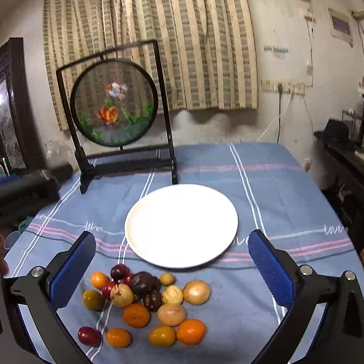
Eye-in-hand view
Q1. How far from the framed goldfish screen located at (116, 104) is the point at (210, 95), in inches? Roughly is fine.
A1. ~28 in.

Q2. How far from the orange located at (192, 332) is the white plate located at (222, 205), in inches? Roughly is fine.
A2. ~12 in.

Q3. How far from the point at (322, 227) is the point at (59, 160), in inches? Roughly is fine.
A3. ~68 in.

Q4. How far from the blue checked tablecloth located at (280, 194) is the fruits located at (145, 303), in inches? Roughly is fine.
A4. ~17 in.

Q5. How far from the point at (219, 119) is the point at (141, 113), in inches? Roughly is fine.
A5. ~30 in.

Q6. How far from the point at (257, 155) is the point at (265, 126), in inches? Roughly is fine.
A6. ~25 in.

